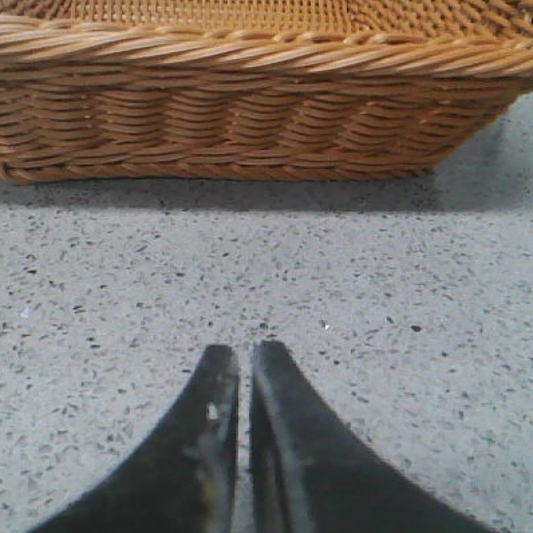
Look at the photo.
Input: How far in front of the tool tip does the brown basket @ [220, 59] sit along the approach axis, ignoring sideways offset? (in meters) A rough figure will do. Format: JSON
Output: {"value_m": 0.10}
